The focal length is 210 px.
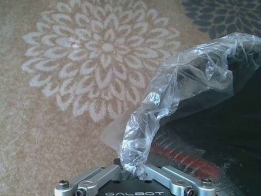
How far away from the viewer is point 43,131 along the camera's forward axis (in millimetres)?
458

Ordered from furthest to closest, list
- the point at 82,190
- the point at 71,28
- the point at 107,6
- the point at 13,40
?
the point at 107,6, the point at 71,28, the point at 13,40, the point at 82,190

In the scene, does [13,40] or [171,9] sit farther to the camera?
[171,9]

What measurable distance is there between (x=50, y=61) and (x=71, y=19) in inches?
6.19

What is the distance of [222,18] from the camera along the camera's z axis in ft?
2.376

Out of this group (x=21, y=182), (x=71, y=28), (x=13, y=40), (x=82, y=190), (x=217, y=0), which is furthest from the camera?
(x=217, y=0)

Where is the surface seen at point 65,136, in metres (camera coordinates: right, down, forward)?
(-0.146, 0.085, 0.461)

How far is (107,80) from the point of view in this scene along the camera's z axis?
21.51 inches

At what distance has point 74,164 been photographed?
0.436m

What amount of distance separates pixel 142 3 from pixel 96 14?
0.517 feet

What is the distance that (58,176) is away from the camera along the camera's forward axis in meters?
0.420

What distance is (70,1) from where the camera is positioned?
2.151 ft

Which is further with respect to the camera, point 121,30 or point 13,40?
point 121,30

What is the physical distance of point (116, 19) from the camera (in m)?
0.650

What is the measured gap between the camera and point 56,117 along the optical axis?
1.566 ft

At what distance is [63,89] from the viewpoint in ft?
1.685

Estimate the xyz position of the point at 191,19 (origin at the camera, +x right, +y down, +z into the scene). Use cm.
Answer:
(19.0, -24.4, 69.8)

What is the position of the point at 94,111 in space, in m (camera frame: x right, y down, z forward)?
(-0.086, 0.033, 0.500)

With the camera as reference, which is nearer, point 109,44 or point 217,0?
point 109,44

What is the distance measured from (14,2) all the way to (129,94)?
441 millimetres

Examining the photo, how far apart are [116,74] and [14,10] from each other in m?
0.355

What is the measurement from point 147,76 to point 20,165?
37.0 cm

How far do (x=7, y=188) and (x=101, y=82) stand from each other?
1.026 feet
